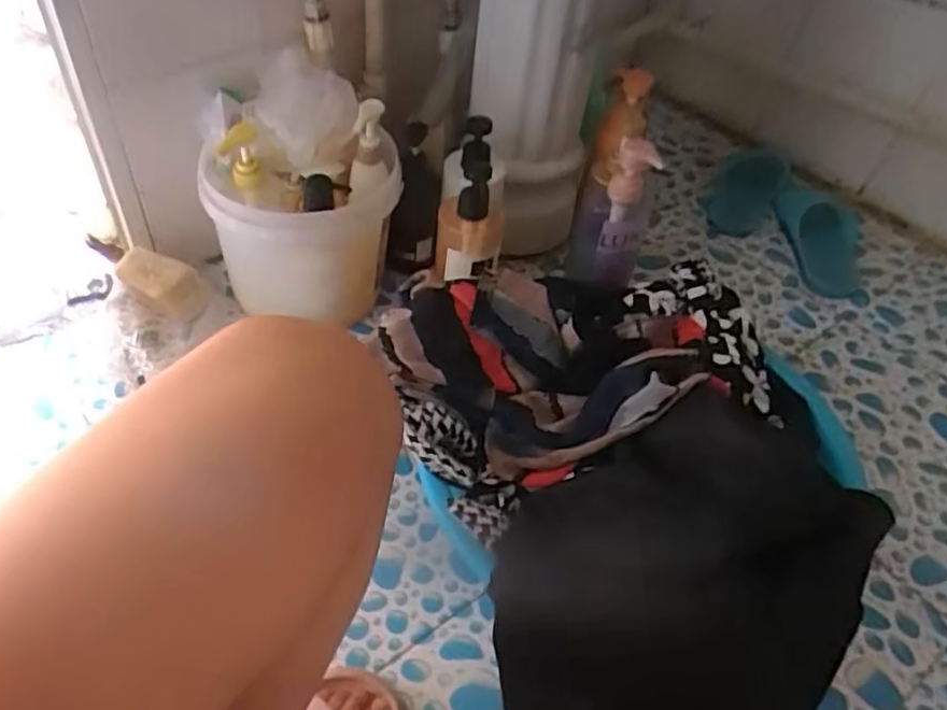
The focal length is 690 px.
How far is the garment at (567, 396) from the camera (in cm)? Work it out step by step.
Endpoints: (407, 446), (746, 308)
True span ≈ 36.4 cm
Span in pixels = sqrt((746 - 407)^2 + (446 - 308)^2) = 366 px
Distance from the camera = focal length * true span / span in pixels = 690 * 36.4 / 366 = 68.6 cm
